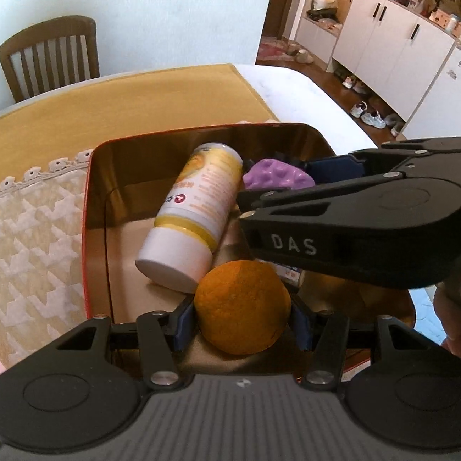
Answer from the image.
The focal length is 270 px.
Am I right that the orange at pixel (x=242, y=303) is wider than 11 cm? no
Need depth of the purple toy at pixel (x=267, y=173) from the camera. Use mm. 168 mm
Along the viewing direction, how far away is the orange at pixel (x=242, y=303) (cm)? 12.2 cm
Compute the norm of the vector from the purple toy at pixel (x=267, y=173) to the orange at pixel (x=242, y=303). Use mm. 87 mm
